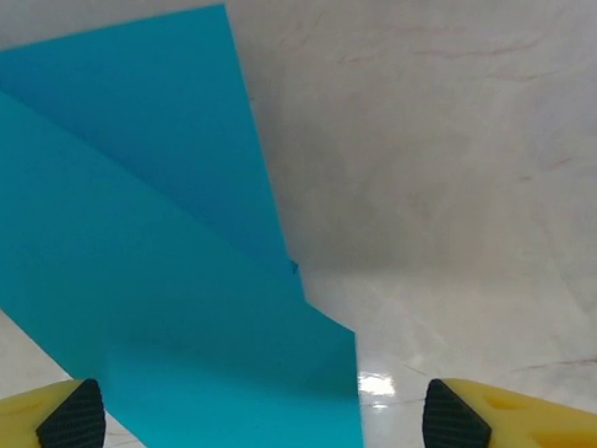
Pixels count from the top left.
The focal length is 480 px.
point (145, 370) observed depth	10.5 cm.
point (251, 327) observed depth	10.5 cm.
point (504, 217) observed depth	12.3 cm.
point (266, 226) observed depth	11.0 cm.
point (416, 335) observed depth	12.7 cm.
